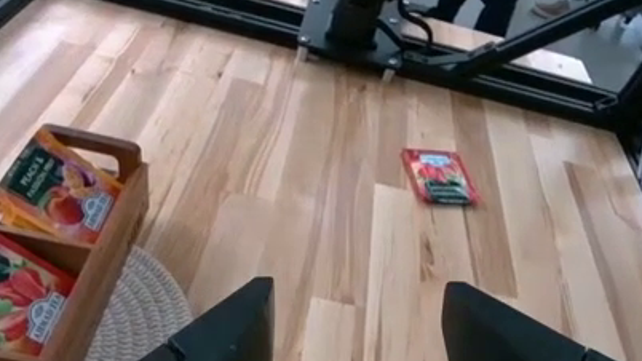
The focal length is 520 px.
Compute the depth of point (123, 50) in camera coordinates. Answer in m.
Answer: 0.565 m
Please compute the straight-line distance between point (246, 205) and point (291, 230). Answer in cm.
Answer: 4.5 cm
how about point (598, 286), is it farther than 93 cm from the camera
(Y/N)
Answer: N
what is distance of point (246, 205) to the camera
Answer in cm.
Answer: 44.3 cm
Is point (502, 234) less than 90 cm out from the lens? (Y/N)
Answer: Y
